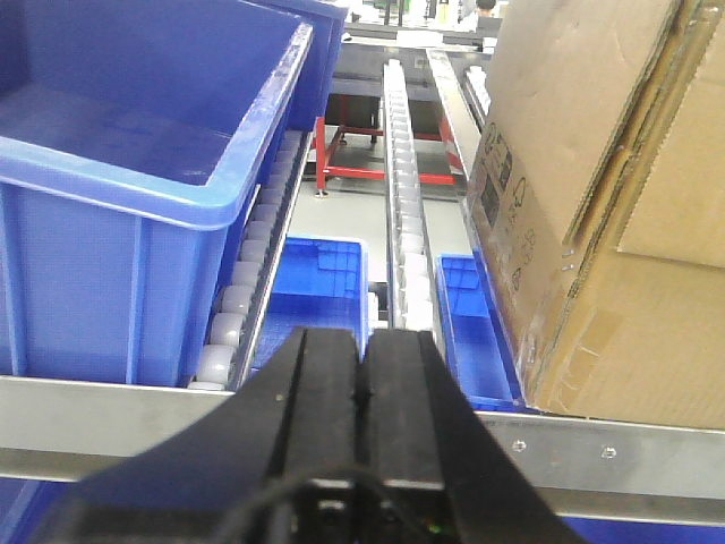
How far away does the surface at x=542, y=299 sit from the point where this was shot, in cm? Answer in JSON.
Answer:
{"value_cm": 35.4}
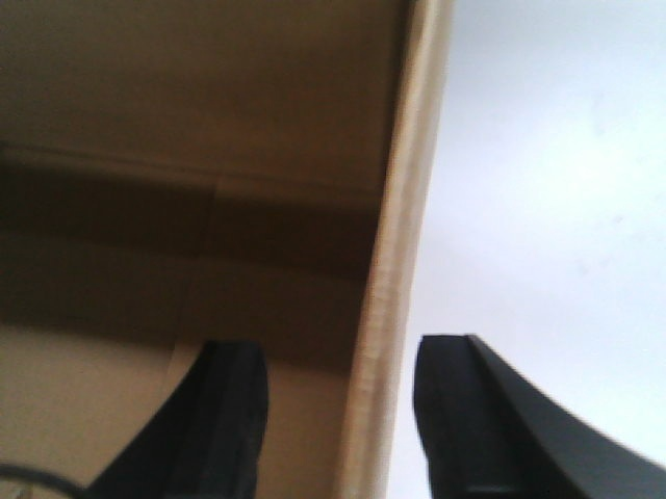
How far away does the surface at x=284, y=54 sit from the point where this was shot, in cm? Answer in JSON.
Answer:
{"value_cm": 23.8}
